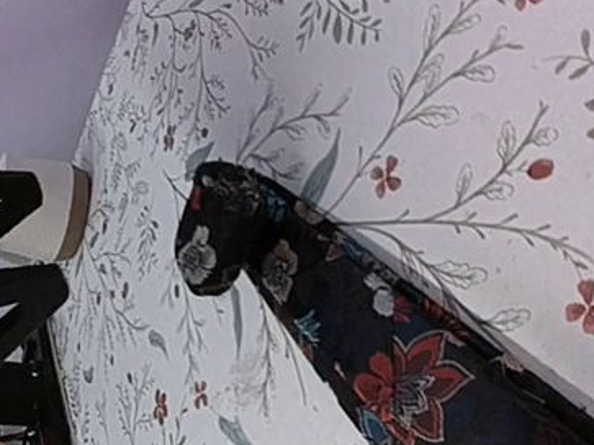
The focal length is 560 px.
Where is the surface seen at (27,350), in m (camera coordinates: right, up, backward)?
(-0.266, -0.124, -0.496)

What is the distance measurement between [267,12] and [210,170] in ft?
0.348

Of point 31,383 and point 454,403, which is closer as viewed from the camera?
point 454,403

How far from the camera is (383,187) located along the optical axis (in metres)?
0.185

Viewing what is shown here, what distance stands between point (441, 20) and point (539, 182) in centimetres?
7.0

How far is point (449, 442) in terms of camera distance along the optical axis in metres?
0.126

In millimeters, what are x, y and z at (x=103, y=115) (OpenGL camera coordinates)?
(-174, 100, -484)

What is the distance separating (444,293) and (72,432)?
14.58 inches

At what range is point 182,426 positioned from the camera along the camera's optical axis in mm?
263

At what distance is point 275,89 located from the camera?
251 mm

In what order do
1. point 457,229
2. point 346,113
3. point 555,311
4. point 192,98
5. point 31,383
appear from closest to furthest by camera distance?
1. point 555,311
2. point 457,229
3. point 346,113
4. point 192,98
5. point 31,383

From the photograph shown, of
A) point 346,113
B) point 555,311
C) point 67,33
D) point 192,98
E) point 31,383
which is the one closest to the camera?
point 555,311

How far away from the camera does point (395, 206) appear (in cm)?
17.9

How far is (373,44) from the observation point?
0.661ft

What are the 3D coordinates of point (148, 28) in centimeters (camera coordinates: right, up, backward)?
(-11.9, 16.1, -43.1)

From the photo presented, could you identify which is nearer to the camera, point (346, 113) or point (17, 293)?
point (17, 293)

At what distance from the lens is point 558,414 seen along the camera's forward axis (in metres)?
0.113

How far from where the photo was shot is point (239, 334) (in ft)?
0.777

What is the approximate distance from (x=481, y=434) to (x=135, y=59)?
41.0 cm

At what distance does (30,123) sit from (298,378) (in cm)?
50.8

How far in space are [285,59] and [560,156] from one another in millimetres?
148

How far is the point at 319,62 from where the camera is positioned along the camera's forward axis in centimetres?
22.7

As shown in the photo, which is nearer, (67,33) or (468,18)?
(468,18)
